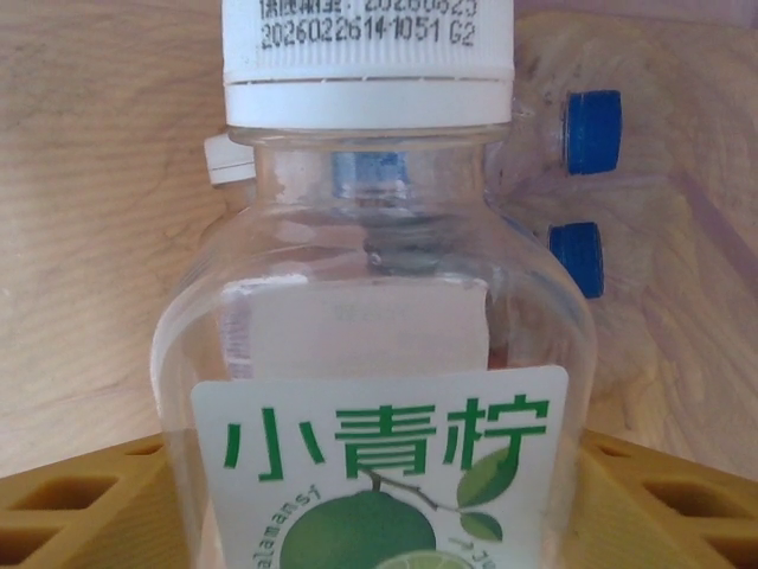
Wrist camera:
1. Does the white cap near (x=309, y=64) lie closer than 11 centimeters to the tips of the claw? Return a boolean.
true
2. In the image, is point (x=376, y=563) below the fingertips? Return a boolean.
true
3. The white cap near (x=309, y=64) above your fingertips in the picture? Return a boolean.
true
